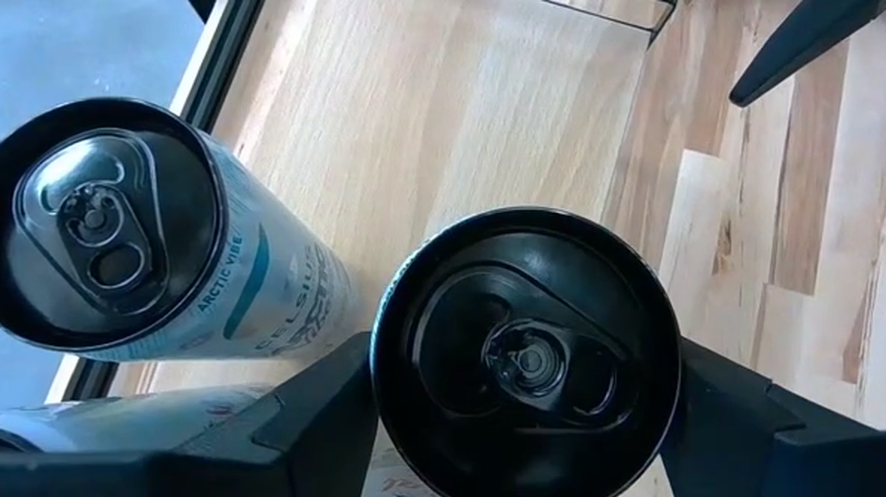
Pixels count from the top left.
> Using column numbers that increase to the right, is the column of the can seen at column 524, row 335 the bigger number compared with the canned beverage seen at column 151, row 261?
yes
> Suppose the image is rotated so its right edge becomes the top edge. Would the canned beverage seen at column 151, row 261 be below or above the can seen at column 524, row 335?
below
